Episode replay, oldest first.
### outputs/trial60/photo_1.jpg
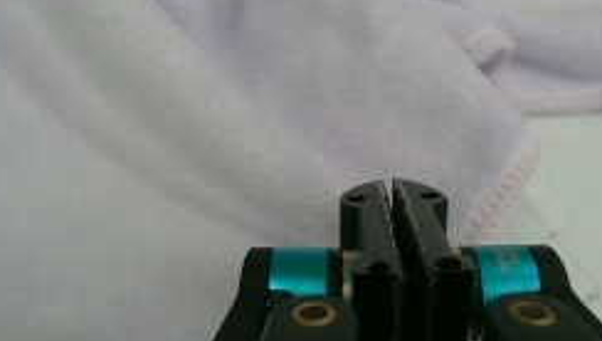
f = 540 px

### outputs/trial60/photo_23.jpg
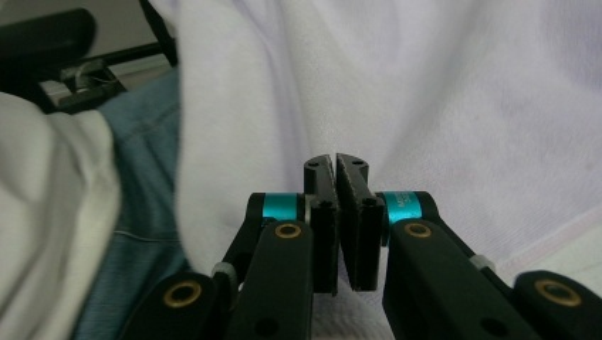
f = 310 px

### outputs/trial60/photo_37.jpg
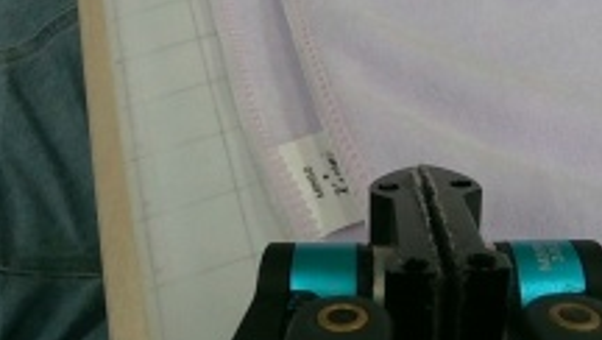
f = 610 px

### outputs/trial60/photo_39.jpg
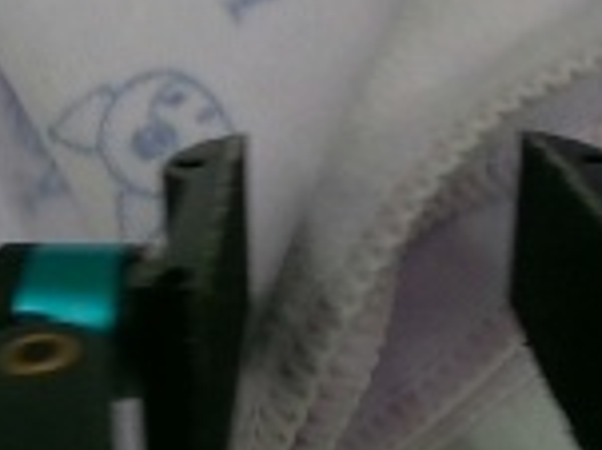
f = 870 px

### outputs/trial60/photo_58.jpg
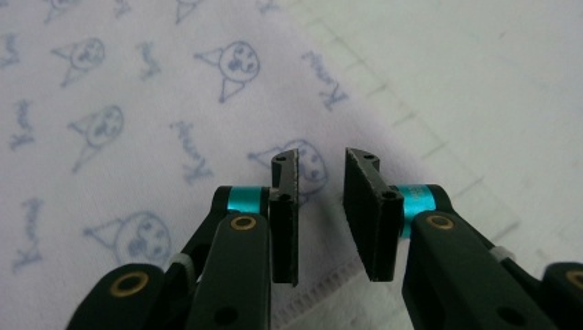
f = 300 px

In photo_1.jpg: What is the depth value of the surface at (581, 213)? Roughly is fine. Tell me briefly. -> 15 cm, roughly.
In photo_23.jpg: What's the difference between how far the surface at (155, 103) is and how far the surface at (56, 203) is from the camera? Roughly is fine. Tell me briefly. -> Looks like 12 cm.
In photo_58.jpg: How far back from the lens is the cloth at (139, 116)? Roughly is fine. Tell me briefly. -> About 14 cm from the camera.
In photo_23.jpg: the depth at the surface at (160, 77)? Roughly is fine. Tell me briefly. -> Somewhere near 38 cm.
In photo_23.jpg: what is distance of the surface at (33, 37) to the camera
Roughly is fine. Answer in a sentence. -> I'd estimate 35 cm.
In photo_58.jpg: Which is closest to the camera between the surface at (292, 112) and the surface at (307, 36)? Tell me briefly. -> Looks like the surface at (292, 112).
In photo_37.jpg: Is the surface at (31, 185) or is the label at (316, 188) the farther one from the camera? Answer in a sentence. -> My answer is the surface at (31, 185).
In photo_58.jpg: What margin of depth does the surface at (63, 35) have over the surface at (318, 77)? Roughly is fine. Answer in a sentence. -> Depth difference is 3 cm.
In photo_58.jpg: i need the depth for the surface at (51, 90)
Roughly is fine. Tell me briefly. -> About 16 cm.
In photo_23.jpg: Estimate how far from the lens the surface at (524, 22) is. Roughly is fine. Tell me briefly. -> Depth: 21 cm.
